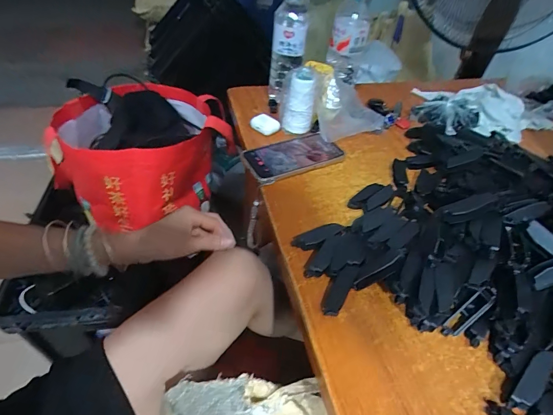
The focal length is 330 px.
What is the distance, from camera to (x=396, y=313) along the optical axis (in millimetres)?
374

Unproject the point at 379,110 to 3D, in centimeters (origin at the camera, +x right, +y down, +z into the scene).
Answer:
(21.5, -20.3, 69.0)

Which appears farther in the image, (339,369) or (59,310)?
(59,310)

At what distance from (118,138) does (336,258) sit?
1.851 ft

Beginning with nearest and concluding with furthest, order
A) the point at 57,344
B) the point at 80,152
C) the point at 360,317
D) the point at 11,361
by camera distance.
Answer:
the point at 360,317
the point at 80,152
the point at 57,344
the point at 11,361

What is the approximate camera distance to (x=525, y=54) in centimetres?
85.5

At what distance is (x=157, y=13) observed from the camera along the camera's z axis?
1533 millimetres

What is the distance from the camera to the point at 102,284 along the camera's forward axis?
64.2cm

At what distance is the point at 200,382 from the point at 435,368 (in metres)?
0.24

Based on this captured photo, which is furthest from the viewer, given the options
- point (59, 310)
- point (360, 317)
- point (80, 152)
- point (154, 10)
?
point (154, 10)

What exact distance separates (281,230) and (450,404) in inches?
10.19

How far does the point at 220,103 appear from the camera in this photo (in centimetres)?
71.1

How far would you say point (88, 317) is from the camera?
0.65m

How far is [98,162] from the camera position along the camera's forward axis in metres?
0.56

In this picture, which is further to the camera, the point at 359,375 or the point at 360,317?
the point at 360,317

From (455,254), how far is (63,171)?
660 millimetres

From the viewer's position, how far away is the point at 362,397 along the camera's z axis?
1.008ft

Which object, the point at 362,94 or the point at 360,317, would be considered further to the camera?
the point at 362,94

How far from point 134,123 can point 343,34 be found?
0.47 m

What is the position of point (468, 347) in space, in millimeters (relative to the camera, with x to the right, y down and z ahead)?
(204, 149, 351)

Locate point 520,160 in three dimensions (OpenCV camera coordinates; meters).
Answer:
(0.392, -0.075, 0.532)

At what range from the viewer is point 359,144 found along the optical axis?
0.61 meters

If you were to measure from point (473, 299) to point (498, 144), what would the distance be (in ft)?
1.44
